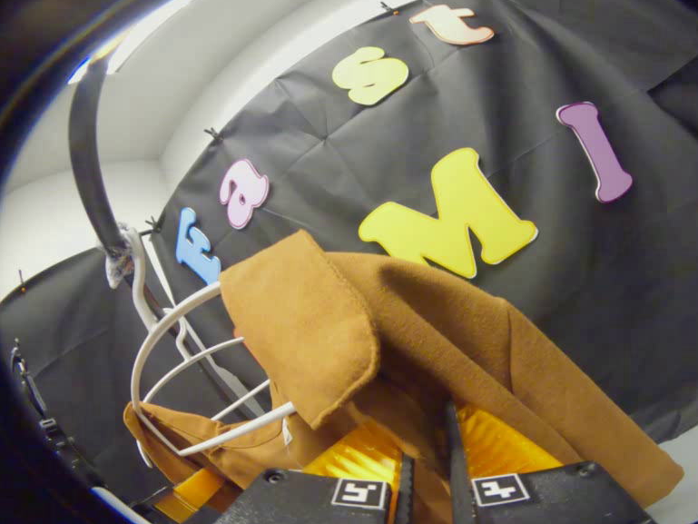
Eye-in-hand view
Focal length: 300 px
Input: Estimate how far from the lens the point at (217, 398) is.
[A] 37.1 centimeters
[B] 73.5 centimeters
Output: B
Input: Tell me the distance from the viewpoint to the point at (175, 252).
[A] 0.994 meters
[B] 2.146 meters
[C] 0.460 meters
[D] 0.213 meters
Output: A
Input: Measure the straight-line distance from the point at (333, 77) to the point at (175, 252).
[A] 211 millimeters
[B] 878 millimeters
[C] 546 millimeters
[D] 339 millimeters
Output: B
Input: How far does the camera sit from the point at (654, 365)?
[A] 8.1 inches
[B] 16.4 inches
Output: B
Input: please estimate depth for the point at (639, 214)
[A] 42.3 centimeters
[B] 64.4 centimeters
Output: A
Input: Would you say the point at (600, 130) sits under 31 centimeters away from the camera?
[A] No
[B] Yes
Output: A
